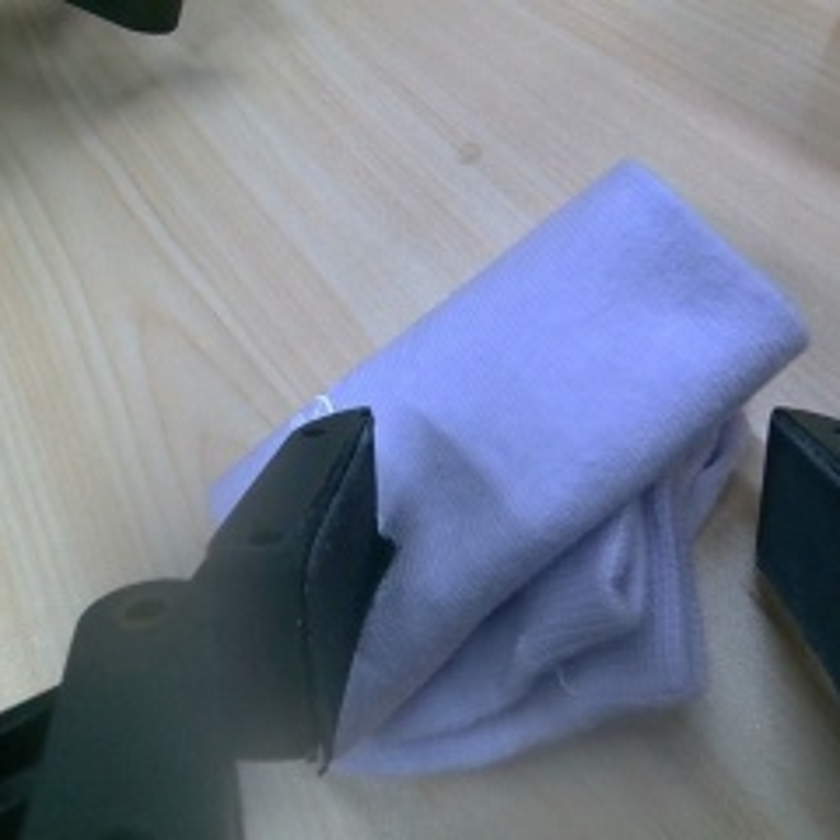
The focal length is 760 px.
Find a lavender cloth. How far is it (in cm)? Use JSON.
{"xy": [558, 393], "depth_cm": 8.9}
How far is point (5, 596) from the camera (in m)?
0.150
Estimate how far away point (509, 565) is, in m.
0.085
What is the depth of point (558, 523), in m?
0.084
